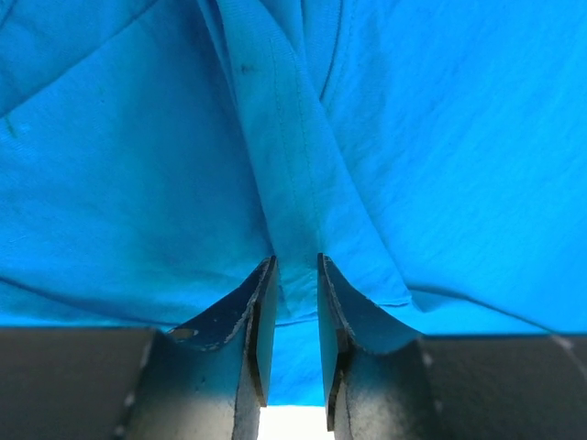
- estimated depth of the spot at 425,105: 15.2 cm
- the spot at 24,109 depth: 9.8 cm
- estimated 3D distance, the spot at 514,248 to the spot at 92,307: 24.2 cm
- nearer of the spot at 384,327 and the spot at 92,307: The spot at 384,327
